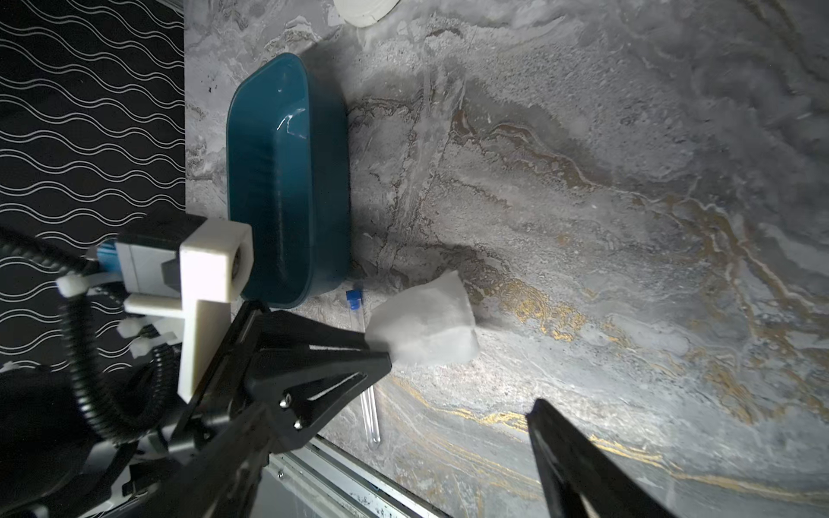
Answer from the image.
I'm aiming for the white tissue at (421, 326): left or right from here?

Right

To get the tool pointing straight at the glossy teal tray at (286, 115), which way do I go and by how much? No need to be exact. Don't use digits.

Left by one hundred fifty-seven millimetres, up by sixty-nine millimetres

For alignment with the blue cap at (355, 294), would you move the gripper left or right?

Left

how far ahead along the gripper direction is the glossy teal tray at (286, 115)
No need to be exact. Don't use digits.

Three hundred fifty-eight millimetres

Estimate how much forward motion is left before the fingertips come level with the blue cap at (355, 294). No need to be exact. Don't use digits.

Two hundred five millimetres

